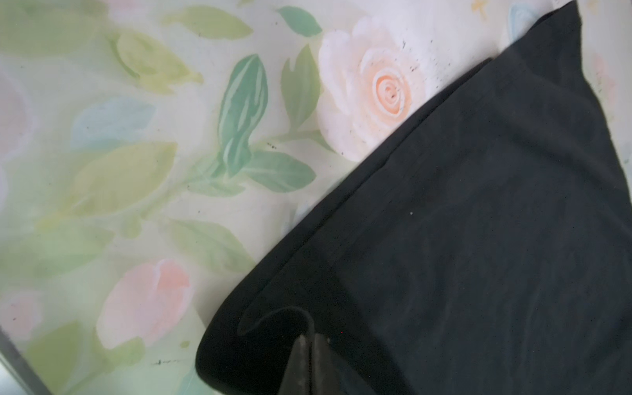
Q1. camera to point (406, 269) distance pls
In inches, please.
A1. 7.5 in

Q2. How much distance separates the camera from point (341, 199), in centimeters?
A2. 17.2 cm

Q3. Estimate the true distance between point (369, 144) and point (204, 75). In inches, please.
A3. 4.3 in

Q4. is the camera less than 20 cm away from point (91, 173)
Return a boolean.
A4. True

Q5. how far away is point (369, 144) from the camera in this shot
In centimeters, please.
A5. 18.4 cm

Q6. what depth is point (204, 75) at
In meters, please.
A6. 0.141 m

